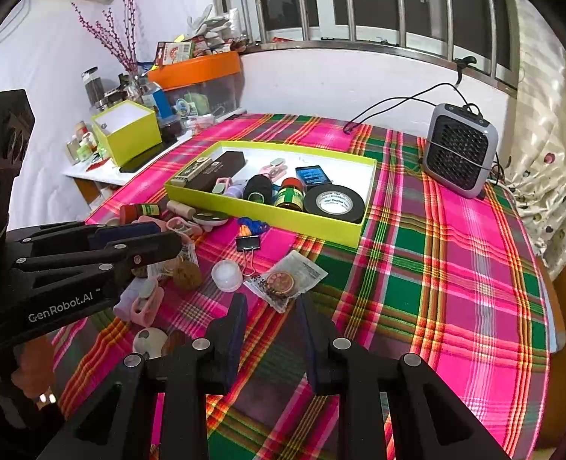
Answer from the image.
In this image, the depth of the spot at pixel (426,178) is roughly thirty-three centimetres.
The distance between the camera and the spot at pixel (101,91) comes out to sixty-four centimetres.
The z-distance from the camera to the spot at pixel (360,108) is sixty centimetres.
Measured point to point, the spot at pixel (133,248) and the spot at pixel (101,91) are one hundred eight centimetres apart.
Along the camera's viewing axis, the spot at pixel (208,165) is thirty-five centimetres out.
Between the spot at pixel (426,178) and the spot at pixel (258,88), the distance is sixty-two centimetres.
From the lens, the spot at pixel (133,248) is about eleven centimetres away.
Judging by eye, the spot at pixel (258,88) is sixty-eight centimetres from the camera.
